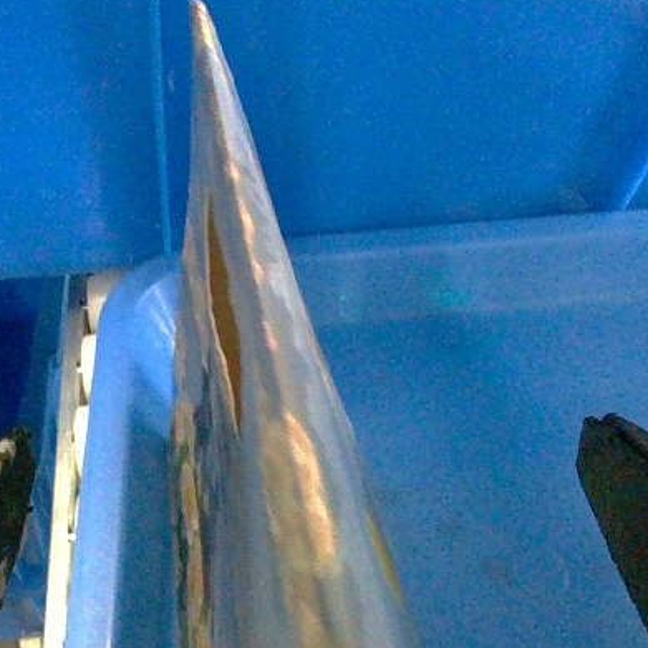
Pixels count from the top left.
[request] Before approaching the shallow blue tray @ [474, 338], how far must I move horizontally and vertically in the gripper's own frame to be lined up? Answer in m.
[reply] 0.082 meters right, 0.086 meters down
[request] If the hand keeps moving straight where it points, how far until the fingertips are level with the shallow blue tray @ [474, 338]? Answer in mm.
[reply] 155 millimeters
